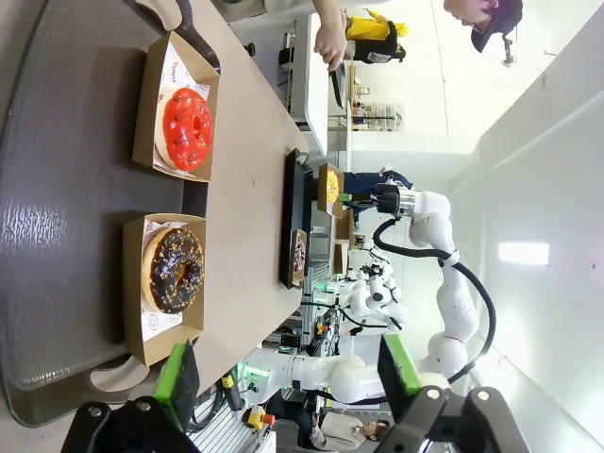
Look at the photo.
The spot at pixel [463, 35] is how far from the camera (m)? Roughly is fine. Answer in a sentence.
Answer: It's about 3.9 m away.
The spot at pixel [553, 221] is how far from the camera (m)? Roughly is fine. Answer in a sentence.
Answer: It's about 2.2 m away.
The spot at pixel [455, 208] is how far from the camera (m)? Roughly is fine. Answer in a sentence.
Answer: It's about 4.5 m away.
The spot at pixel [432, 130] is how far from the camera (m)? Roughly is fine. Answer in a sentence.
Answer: It's about 4.2 m away.
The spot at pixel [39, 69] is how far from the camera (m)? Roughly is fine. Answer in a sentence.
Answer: It's about 0.2 m away.
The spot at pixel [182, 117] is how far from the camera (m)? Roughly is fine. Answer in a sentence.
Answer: It's about 0.3 m away.
